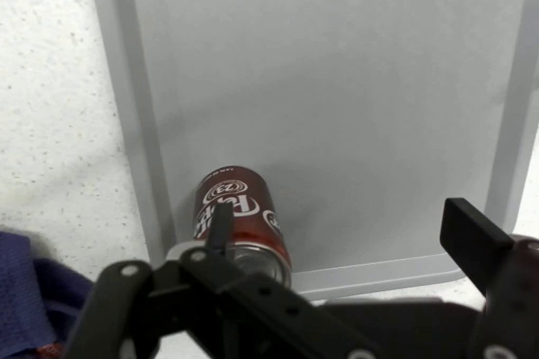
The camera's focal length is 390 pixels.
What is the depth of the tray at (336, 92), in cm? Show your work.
Real size ≈ 30.9 cm
Edges: (124, 142), (533, 142)
Size in the image = 533 − 124 = 409 px
Depth = focal length × real size / size in the image = 390 × 30.9 / 409 = 29.5 cm
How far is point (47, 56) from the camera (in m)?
0.249
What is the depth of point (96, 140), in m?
0.273
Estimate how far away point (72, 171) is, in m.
0.280
